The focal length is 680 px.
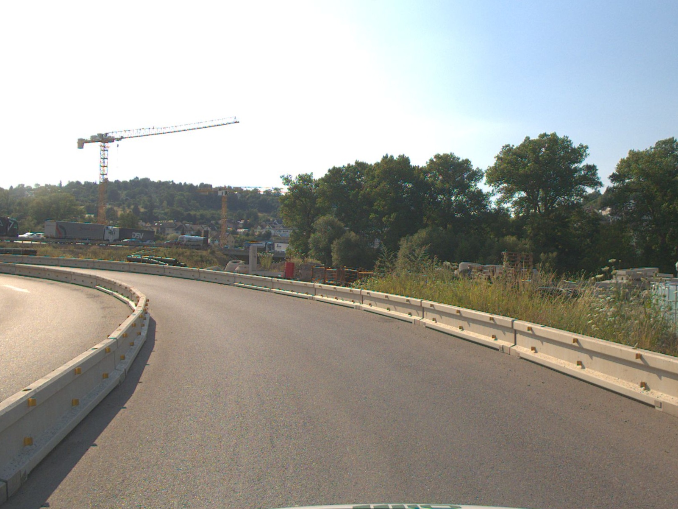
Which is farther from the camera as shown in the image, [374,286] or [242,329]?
[374,286]

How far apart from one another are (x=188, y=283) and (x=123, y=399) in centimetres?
2372

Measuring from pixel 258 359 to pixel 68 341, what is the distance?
4357mm

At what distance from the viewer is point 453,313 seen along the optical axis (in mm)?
12663

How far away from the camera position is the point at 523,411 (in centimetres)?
656

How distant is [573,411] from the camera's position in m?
6.50

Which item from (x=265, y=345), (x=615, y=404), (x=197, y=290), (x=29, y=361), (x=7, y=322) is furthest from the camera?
(x=197, y=290)

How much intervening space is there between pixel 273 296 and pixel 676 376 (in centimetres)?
1761

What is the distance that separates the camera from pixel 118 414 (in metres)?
6.69

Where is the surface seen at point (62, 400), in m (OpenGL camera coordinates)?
(-2.31, -1.16, -5.85)

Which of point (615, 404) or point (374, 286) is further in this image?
point (374, 286)

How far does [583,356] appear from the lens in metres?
8.23

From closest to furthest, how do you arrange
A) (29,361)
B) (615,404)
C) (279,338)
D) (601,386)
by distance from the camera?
1. (615,404)
2. (601,386)
3. (29,361)
4. (279,338)

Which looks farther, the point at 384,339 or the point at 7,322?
the point at 7,322

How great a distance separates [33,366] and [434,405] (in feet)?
19.3

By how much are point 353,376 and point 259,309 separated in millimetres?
9929

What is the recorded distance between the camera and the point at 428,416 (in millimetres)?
6400

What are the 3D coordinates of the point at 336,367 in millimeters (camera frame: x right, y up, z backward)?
(-37, -1440, -9126)

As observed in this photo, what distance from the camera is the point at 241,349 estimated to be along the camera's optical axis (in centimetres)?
1095

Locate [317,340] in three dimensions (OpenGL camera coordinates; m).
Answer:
(-0.37, -1.42, -11.96)

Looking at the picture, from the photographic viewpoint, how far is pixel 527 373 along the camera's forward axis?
8.51m

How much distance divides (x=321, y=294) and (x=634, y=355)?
47.7 ft

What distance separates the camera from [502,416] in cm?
641
